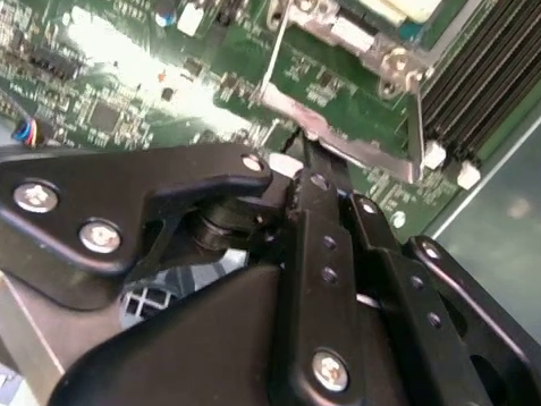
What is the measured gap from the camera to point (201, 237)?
0.356ft

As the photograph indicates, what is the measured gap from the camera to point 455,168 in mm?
194

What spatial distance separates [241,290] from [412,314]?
3.2cm

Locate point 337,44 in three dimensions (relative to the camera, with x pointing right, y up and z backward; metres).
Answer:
(0.028, 0.065, -0.181)

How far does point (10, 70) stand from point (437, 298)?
185 mm

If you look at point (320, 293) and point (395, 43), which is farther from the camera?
point (395, 43)

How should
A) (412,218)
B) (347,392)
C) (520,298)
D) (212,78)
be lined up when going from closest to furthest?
(347,392) → (520,298) → (212,78) → (412,218)

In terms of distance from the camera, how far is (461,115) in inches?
7.73

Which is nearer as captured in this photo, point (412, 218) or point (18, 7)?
point (18, 7)

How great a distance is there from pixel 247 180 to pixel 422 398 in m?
0.060

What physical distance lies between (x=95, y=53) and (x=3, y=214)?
0.137 m

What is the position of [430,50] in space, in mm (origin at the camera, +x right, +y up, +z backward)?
(66, 63, -180)

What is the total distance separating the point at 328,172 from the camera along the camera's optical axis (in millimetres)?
141

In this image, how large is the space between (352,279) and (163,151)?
49 millimetres

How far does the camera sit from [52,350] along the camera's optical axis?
0.206 feet

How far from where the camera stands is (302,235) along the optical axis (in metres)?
0.091

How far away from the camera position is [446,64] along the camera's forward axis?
0.184 meters

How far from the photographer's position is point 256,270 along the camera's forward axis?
0.086 metres

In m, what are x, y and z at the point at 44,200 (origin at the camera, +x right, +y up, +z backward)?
(-0.035, 0.000, -0.071)

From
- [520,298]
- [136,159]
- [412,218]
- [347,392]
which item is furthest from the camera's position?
[412,218]

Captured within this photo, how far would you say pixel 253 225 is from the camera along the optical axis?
0.369ft

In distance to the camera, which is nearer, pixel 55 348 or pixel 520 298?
pixel 55 348
